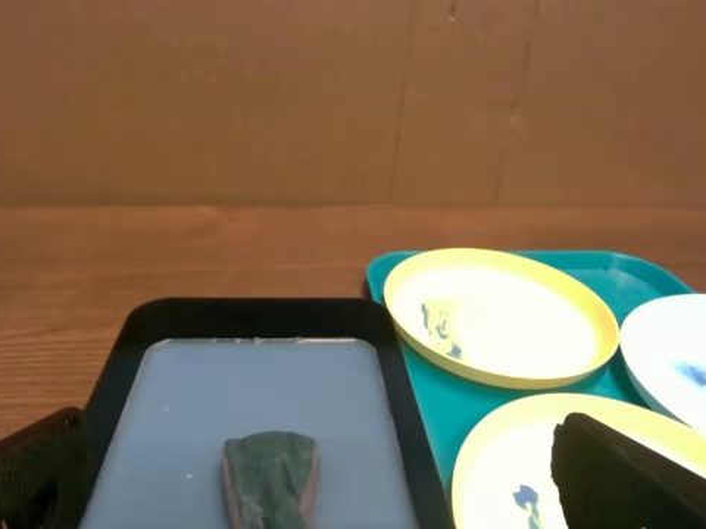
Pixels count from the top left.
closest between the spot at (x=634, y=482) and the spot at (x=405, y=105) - the spot at (x=634, y=482)
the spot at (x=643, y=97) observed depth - 61.6 centimeters
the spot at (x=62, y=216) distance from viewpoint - 54.0 centimeters
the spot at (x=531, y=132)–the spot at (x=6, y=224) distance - 63.6 centimeters
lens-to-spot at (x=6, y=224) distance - 51.2 centimeters
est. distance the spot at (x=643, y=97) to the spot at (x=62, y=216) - 72.5 centimeters
